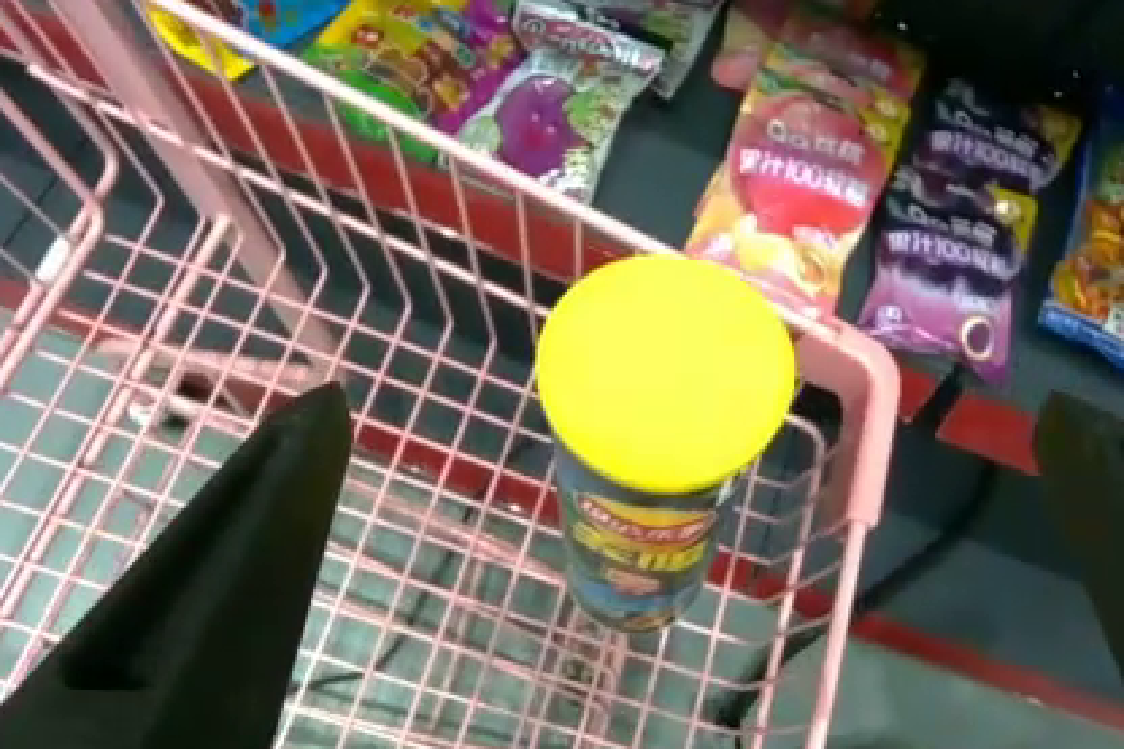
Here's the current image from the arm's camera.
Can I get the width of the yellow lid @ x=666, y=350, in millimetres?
That'd be about 68 mm.
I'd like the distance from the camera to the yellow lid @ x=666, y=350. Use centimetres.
The depth is 23.9 cm.
